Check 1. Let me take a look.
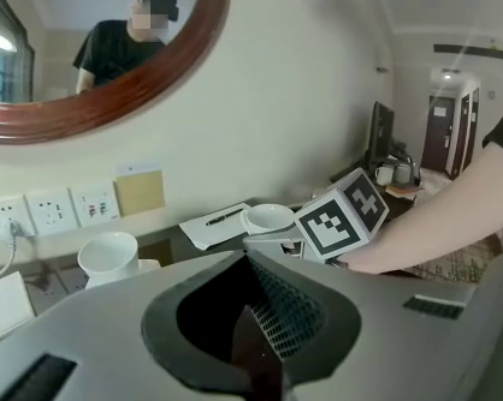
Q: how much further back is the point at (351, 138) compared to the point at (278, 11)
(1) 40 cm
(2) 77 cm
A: 2
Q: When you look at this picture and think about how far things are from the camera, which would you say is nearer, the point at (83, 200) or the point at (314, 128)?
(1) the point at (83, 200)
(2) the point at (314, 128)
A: 1
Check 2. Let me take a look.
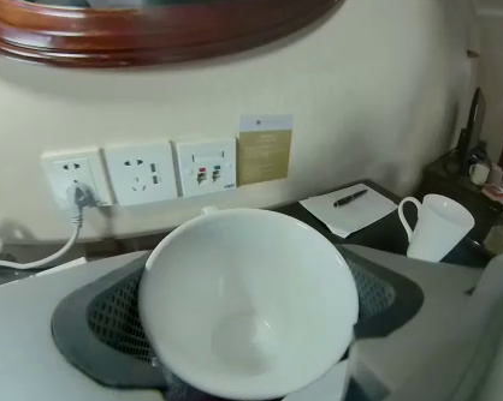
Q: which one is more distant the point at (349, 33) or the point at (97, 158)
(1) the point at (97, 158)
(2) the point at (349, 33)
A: 2
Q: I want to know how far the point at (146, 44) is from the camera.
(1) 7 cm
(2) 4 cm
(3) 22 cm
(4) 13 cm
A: 4
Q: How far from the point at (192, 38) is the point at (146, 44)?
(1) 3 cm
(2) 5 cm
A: 2
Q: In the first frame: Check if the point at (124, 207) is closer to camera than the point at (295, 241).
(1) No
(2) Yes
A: 1
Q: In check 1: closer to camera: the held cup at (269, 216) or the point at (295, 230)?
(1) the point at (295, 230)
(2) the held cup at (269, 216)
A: 1
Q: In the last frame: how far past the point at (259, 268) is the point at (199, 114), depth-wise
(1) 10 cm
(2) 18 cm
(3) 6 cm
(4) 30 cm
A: 1
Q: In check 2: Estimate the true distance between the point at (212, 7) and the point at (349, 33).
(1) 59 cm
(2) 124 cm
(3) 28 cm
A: 3
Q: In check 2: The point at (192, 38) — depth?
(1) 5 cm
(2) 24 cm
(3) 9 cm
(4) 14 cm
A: 4
